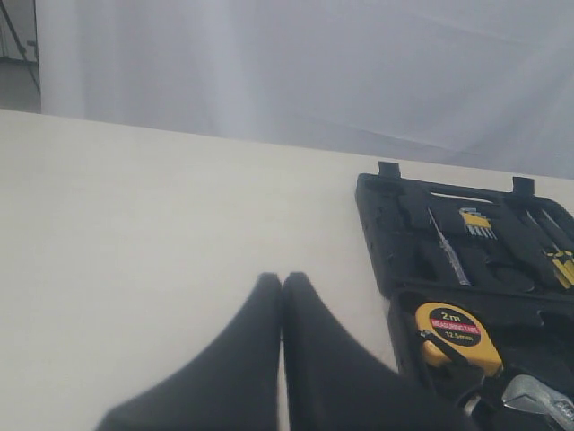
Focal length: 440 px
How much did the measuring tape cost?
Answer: Can't tell from the photo.
If I'm looking through this camera, how far away is the toolbox located at column 377, row 233? (Unit: cm) Return JSON.
Answer: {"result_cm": 47.7}
How far apart, point to point, are pixel column 427, row 25 and the toolbox located at column 377, row 233? (Unit: cm) Return JSON.
Answer: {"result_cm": 66.3}
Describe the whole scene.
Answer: A pale, mostly bare table stretches across the view, with a whitish sheet or curtain behind it. On the right is an open black case holding small tools and a yellow tape measure. A dark, blurry gripper points in from the bottom edge.
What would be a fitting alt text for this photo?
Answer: An open black tool case sits at the right side of a pale tabletop, seen from a robot's gripper camera.
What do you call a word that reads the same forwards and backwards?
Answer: A palindrome
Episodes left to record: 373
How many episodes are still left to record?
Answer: There are 373 episodes left to record.
